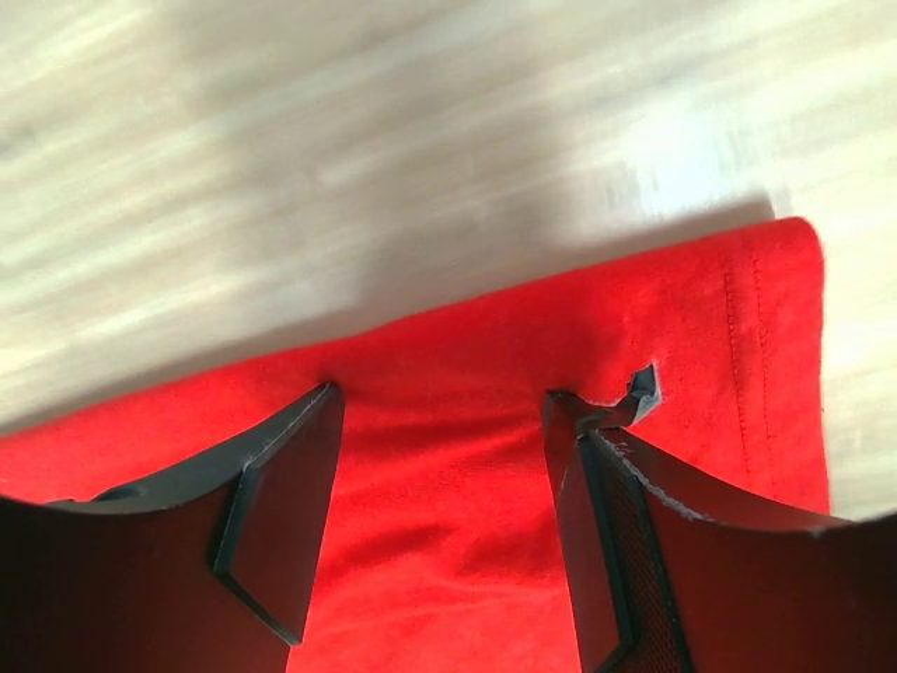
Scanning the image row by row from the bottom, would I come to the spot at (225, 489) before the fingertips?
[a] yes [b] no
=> a
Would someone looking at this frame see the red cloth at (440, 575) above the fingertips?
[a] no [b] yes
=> a
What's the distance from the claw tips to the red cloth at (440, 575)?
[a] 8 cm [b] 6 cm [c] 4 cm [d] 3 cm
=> b
